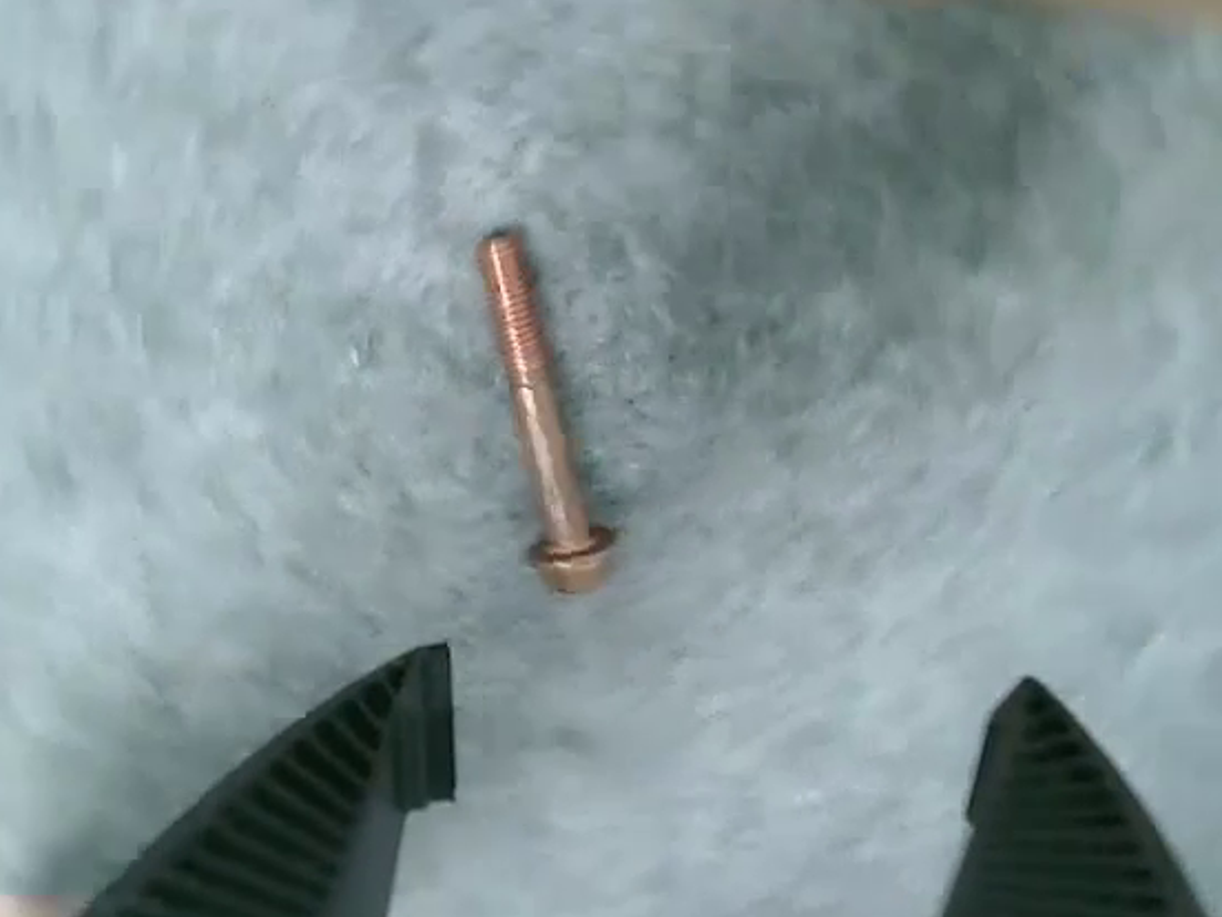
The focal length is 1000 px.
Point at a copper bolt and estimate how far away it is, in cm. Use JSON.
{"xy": [541, 406], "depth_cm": 21.2}
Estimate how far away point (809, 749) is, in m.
0.253
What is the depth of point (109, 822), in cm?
23.9
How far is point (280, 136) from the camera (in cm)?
19.2
